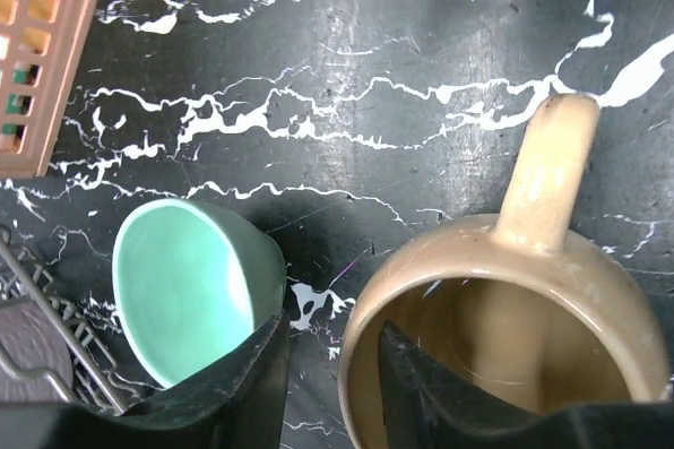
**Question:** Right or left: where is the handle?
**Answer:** Right.

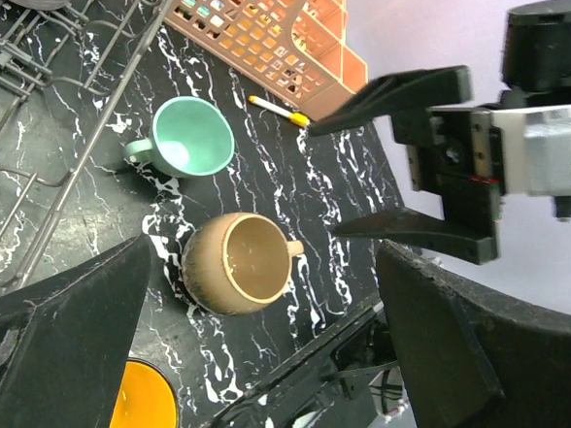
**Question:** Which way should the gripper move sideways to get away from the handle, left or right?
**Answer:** Right.

